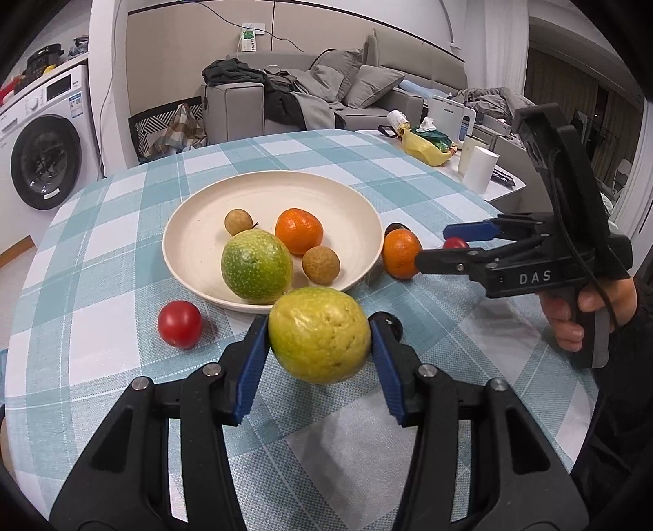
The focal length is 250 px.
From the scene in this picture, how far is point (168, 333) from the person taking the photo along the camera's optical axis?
0.445 ft

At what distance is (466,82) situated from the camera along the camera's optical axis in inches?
97.57

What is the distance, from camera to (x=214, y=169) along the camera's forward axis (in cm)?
38.5

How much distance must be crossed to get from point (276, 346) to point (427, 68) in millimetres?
3335

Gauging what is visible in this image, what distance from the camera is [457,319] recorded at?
185 millimetres

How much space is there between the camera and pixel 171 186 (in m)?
0.338

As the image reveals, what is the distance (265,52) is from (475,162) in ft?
6.638

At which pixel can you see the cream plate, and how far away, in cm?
[183,228], 23.1 cm

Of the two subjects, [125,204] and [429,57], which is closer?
[125,204]

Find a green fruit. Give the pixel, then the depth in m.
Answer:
(257, 265), 0.155 m

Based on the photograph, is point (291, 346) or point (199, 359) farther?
point (199, 359)

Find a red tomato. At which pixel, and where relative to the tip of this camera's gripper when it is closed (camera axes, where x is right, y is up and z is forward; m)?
[180, 329], offset (-0.089, -0.012, 0.008)

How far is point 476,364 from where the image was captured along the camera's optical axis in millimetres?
151

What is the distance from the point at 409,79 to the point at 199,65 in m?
2.193

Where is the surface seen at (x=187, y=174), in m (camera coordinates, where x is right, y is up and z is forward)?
(-0.226, 0.140, 0.372)

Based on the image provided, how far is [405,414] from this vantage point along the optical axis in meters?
0.061

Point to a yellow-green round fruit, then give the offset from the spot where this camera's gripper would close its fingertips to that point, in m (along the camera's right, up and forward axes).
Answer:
(320, 335), offset (0.000, 0.003, -0.034)

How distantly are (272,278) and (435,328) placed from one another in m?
0.130

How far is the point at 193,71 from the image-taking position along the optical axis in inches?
63.18

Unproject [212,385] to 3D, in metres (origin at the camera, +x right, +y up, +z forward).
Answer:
(-0.034, -0.041, 0.066)

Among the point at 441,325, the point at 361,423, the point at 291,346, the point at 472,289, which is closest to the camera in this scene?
the point at 291,346
